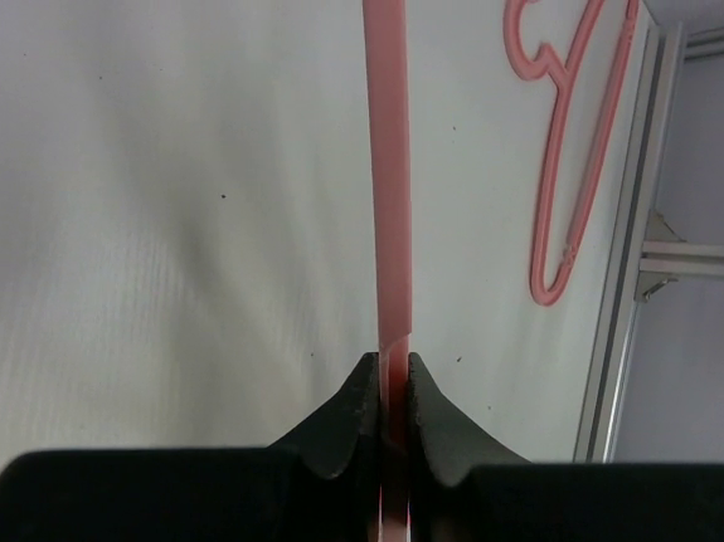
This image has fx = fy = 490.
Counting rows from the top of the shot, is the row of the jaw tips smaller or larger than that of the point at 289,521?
smaller
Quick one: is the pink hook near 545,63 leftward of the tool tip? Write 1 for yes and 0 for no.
0
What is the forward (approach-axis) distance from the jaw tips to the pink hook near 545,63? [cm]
37.9
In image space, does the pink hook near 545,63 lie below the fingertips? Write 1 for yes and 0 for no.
0
